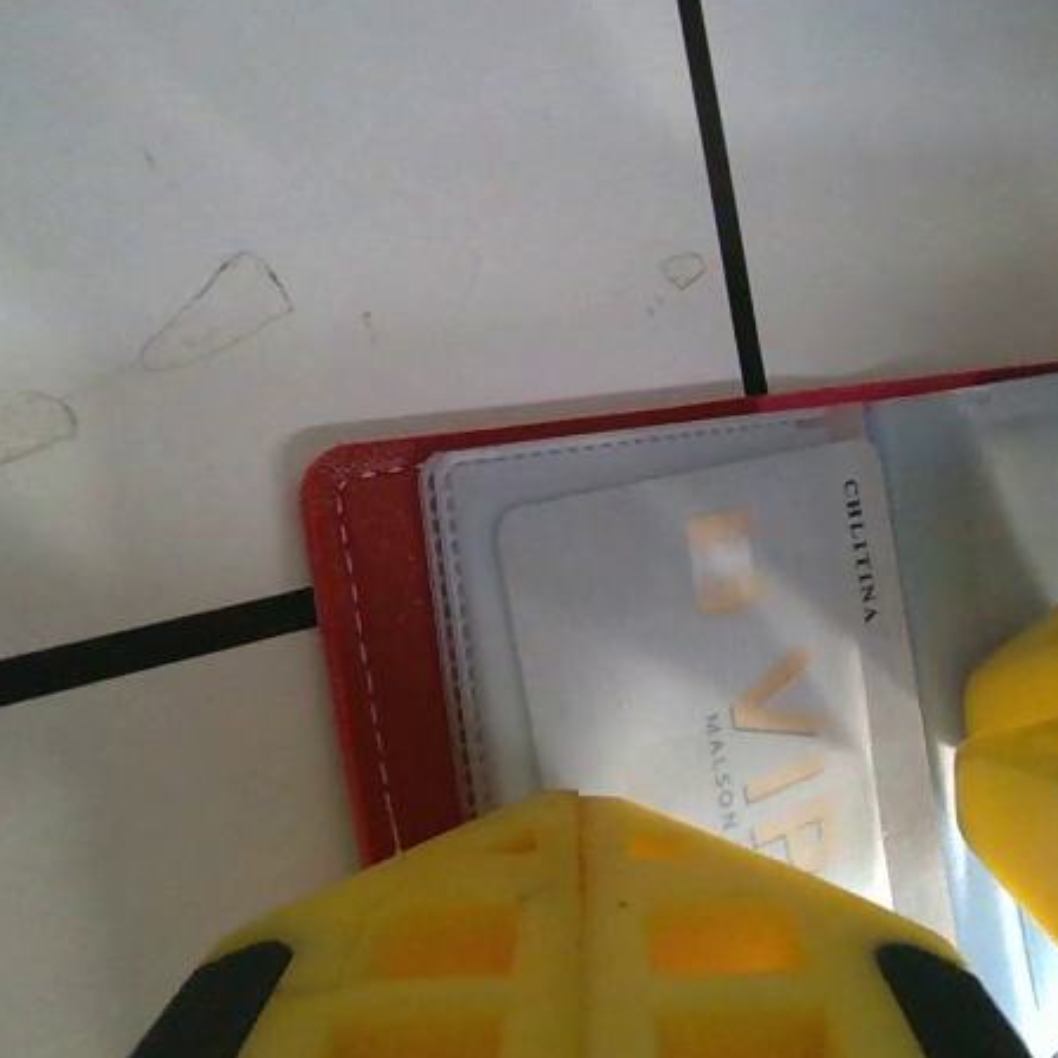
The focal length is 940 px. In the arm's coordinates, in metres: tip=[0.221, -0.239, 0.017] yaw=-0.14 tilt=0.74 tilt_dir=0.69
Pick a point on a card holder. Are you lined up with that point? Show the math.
Card holder: at (353, 643)
Spot straight below the gripper: (520, 822)
Error right in the picture ~ -0.020 m
Error up in the picture ~ 0.021 m
Picture right, in the arm's axes = (cos(yaw), sin(yaw)) = (cos(-0.14), sin(-0.14)) = (0.990, -0.140)
Picture up, in the arm's axes = (-sin(yaw), cos(yaw)) = (0.140, 0.990)
Move = error right * picture right + error up * picture up = -0.020 * (0.990, -0.140) + 0.021 * (0.140, 0.990) = (-0.017, 0.024) m
Target = tip + move = (0.221, -0.239) + (-0.017, 0.024) = (0.204, -0.215) m
Length of the move = sqrt((-0.017)**2 + 0.024**2) = 0.029 m
Lined up (within 0.02 m)? 0.029 >= 0.02, so no
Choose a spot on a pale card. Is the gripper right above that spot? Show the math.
Pale card: at (726, 667)
Spot straight below the gripper: (520, 822)
Error right in the picture ~ 0.020 m
Error up in the picture ~ 0.017 m
Picture right, in the arm's axes = (cos(yaw), sin(yaw)) = (cos(-0.14), sin(-0.14)) = (0.990, -0.140)
Picture up, in the arm's axes = (-sin(yaw), cos(yaw)) = (0.140, 0.990)
Move = error right * picture right + error up * picture up = 0.020 * (0.990, -0.140) + 0.017 * (0.140, 0.990) = (0.022, 0.014) m
Target = tip + move = (0.221, -0.239) + (0.022, 0.014) = (0.243, -0.225) m
Length of the move = sqrt(0.022**2 + 0.014**2) = 0.026 m
Lined up (within 0.02 m)? 0.026 >= 0.02, so no
